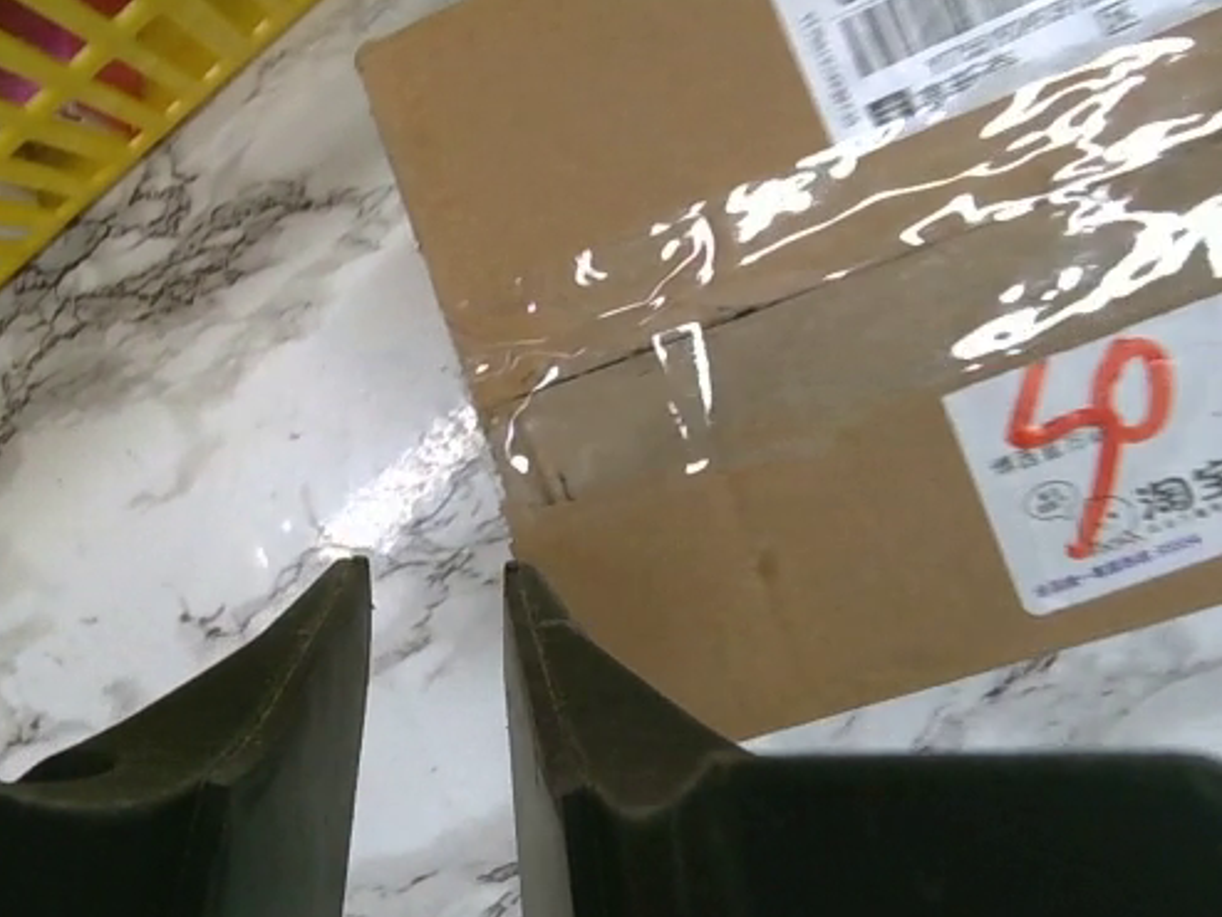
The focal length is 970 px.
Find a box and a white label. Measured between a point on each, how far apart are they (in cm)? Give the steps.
Box: at (712, 363), depth ≈ 16.7 cm
White label: at (1116, 449), depth ≈ 15.7 cm
Difference across the image ≈ 6.5 cm
Depth difference = 16.7 - 15.7 = 1.0 cm
Distance = √(difference across the image² + depth difference²) = √(6.5² + 1.0²) = 6.6 cm
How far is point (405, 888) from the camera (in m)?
0.292
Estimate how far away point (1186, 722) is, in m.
0.247
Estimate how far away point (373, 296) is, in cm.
28.2
